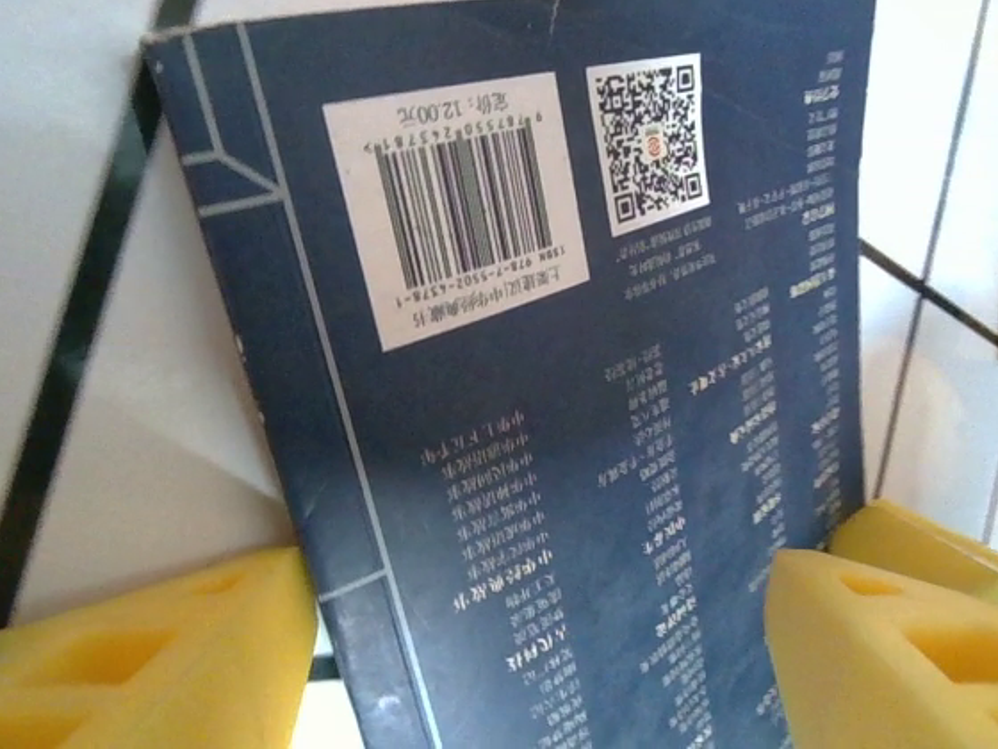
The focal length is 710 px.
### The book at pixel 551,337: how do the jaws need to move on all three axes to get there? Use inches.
right 0 in, up 1 in, forward 1 in

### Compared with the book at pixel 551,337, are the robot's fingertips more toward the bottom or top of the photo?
bottom

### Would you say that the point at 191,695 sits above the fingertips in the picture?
no

